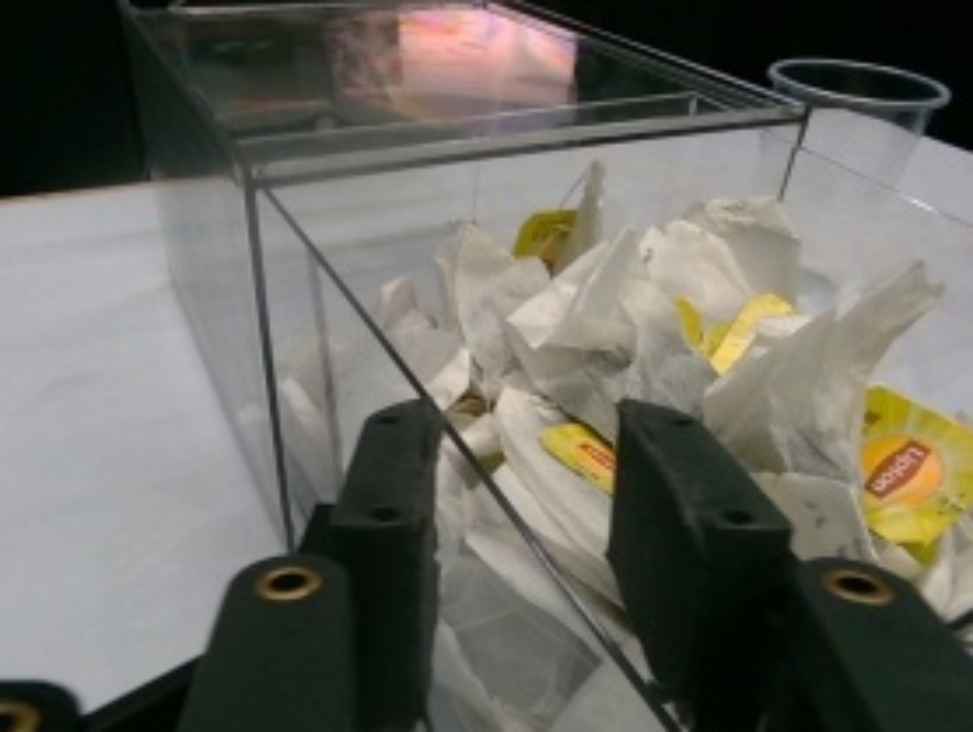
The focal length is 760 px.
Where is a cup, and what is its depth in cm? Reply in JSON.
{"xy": [890, 113], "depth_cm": 29.3}
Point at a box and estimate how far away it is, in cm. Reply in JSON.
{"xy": [362, 127], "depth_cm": 34.1}
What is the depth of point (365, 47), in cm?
32.2
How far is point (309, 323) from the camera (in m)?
0.143
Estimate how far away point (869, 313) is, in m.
0.142
